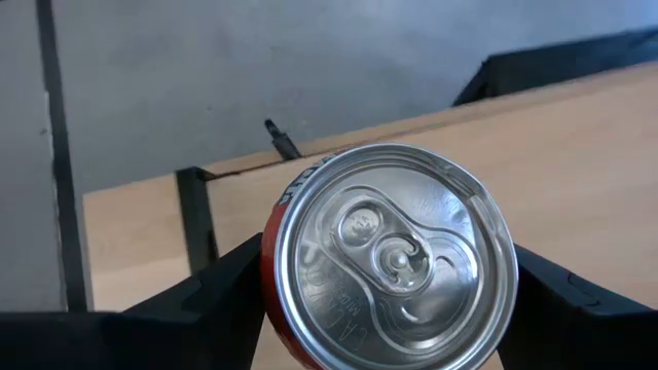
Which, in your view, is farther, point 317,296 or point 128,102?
point 128,102

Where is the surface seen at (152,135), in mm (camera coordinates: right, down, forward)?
(-655, -195, 1208)

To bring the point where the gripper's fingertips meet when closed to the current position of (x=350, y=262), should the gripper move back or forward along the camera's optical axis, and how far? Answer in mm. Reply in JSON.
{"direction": "back", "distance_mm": 34}

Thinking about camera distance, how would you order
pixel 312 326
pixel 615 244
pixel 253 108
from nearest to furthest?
pixel 312 326 < pixel 615 244 < pixel 253 108

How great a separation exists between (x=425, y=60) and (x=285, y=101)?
526 mm

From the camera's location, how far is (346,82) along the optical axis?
119.9 centimetres

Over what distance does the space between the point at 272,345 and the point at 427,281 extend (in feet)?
0.517

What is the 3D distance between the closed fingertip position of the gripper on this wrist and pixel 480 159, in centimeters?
12.7

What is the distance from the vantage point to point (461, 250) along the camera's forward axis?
0.077 meters

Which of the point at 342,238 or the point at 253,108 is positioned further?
the point at 253,108

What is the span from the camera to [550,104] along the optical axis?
0.666 ft

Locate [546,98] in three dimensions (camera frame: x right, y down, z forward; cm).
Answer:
(13.8, -5.8, 21.2)

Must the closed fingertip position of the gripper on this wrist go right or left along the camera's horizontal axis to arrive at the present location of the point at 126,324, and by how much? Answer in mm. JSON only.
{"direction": "left", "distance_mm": 35}

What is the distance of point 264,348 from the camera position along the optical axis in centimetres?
20.1

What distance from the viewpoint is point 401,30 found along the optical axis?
3.996 ft

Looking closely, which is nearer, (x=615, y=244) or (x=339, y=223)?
(x=339, y=223)

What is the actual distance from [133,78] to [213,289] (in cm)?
145.7

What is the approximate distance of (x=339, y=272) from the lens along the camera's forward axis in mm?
75

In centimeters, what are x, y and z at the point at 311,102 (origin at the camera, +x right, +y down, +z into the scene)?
(-7.5, -30.9, 119.4)

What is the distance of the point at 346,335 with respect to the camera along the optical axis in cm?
7.2

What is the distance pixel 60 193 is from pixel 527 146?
1.498 meters

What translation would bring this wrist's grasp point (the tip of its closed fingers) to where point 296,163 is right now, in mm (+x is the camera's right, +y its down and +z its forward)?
(-33, -35, 104)

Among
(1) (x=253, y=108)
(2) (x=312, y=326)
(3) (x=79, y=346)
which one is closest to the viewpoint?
(3) (x=79, y=346)

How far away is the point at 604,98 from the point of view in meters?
0.202

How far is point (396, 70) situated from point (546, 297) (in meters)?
1.231

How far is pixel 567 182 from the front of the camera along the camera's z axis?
196 millimetres

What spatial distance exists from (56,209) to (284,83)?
3.106 ft
